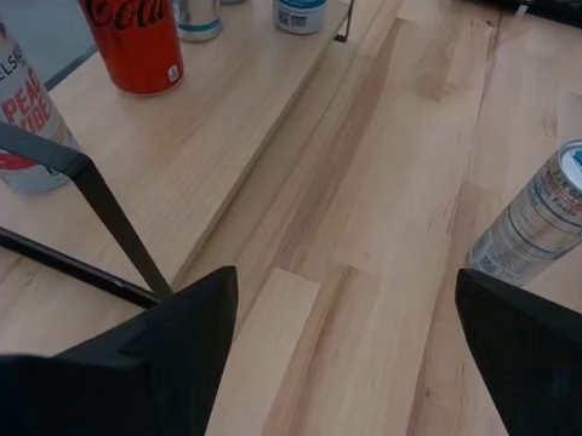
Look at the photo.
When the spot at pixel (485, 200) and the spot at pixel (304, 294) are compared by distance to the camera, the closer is the spot at pixel (304, 294).
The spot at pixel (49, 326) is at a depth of 30.0 cm.
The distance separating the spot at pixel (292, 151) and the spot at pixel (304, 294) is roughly 15.3 cm.
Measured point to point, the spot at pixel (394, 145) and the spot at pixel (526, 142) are 15.6 cm apart.
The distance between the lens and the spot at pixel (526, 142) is 42.1 cm.
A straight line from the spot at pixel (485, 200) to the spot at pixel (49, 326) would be 39.1 cm long.
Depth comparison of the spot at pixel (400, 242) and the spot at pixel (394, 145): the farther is the spot at pixel (394, 145).
